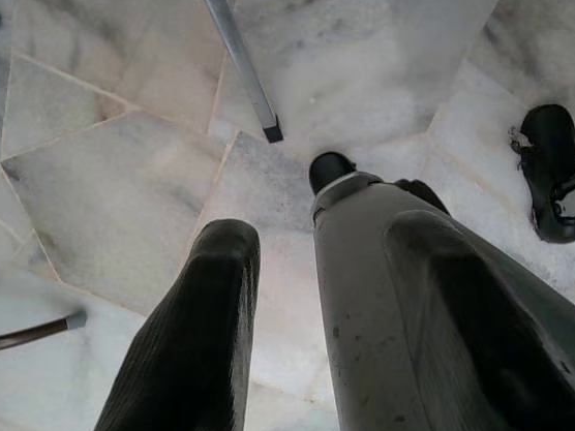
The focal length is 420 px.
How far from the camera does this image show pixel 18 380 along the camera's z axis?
2.409ft

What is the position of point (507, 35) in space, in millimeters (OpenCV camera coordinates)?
(305, -250, 570)

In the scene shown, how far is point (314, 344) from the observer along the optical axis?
673 mm

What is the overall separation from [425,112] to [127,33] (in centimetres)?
44.4

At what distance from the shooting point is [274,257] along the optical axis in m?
0.651

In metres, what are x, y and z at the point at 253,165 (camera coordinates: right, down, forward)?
(-0.050, -0.073, 0.626)

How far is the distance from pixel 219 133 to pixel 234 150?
32mm

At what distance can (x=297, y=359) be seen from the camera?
0.681 m

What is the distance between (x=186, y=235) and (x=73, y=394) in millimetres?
360

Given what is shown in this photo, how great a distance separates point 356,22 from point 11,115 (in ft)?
1.753

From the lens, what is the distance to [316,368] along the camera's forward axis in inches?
26.83

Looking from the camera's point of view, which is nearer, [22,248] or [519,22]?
[519,22]

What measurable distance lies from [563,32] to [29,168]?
810 mm

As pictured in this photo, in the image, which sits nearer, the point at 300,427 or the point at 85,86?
the point at 85,86

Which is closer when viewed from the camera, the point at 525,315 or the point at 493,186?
the point at 525,315

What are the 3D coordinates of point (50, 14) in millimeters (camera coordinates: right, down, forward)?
(-345, -292, 609)

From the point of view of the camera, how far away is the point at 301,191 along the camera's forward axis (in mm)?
628

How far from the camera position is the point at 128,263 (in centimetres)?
67.4

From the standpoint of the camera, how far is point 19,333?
63.5cm

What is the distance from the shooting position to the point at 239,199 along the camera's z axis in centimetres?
63.8

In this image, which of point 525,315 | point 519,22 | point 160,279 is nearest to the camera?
point 525,315

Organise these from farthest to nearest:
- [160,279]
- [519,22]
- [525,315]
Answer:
[160,279] > [519,22] > [525,315]

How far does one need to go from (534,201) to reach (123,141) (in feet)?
2.013
